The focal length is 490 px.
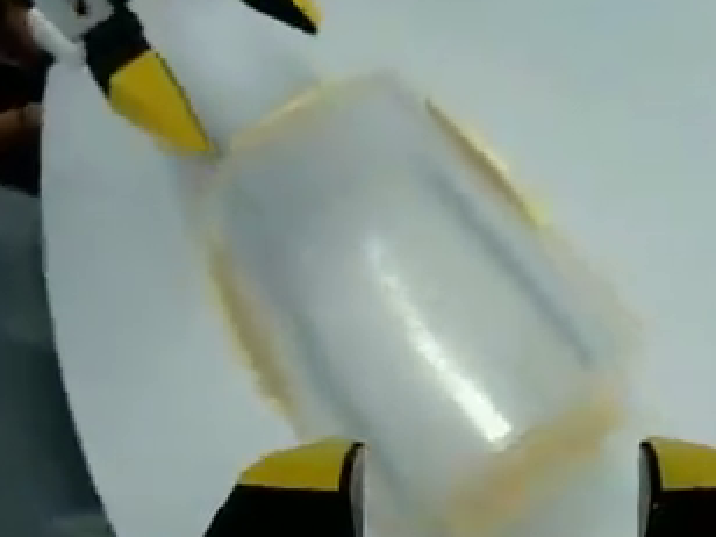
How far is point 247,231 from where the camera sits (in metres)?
0.29

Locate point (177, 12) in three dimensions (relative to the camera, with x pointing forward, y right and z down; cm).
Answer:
(46.2, -21.3, -26.1)

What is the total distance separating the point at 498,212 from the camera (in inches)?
9.54

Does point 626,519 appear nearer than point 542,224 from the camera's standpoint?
Yes

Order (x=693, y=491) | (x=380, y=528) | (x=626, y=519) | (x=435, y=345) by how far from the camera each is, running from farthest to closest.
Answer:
(x=435, y=345), (x=380, y=528), (x=626, y=519), (x=693, y=491)

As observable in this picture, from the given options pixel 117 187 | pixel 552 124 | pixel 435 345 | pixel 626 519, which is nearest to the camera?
pixel 626 519

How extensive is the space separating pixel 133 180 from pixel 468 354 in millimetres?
279

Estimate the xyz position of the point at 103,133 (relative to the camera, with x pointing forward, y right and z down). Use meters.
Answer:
(0.398, -0.240, -0.110)

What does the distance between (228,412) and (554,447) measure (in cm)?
15.8

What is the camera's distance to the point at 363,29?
344mm

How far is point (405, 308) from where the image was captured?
0.24 metres

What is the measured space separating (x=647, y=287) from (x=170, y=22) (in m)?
0.50

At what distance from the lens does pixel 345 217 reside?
270 millimetres

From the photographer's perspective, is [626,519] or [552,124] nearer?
[626,519]

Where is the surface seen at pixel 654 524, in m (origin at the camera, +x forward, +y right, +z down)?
(0.072, 0.051, 0.051)

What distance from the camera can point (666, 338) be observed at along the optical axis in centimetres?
18.8

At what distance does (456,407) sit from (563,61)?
0.725 feet

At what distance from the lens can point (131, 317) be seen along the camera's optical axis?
0.29 m

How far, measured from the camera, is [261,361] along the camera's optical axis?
0.819ft

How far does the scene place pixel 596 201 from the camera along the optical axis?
0.744ft

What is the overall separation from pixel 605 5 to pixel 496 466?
0.31 meters

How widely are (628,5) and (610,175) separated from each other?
16.2 cm

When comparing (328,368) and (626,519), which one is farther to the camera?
(328,368)
